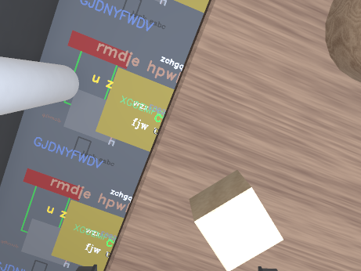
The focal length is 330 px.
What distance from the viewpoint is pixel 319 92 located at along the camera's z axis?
0.187 meters

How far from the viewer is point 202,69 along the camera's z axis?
182 millimetres

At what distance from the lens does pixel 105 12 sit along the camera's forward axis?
0.817m

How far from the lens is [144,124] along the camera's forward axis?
86.9cm

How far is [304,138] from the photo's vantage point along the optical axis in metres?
0.191

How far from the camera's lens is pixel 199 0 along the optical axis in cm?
82.5

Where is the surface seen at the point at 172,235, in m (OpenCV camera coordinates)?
(-0.005, 0.060, 0.197)

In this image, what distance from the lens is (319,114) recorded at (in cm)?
18.9

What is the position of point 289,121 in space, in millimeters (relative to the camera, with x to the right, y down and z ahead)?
(61, -8, 189)

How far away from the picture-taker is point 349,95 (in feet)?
0.618

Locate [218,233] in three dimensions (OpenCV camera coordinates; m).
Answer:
(0.019, 0.048, 0.163)

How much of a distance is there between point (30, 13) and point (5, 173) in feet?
1.406

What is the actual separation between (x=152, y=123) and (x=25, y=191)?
390 mm

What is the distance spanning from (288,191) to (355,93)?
6.6 centimetres

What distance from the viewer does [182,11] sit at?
0.827m
